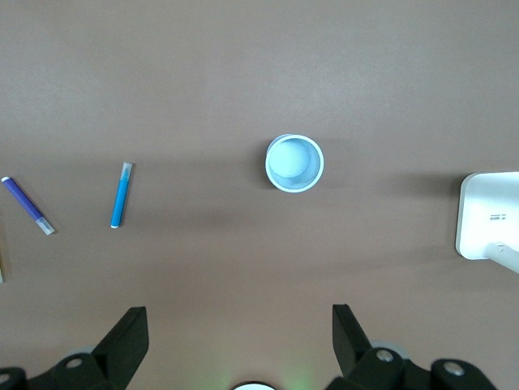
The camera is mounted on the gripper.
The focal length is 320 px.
> The pale blue cup: how far above or below the gripper axis, as the wrist camera sees it? In m, please. Answer in JSON. Count up as positive.
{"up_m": 0.072}
> How far must you still advance to be level with the pale blue cup? In m, please. Answer in JSON.
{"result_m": 0.417}
> Based on this wrist cam shot, is the pale blue cup left of where the TCP is now? Answer in JSON.
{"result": false}
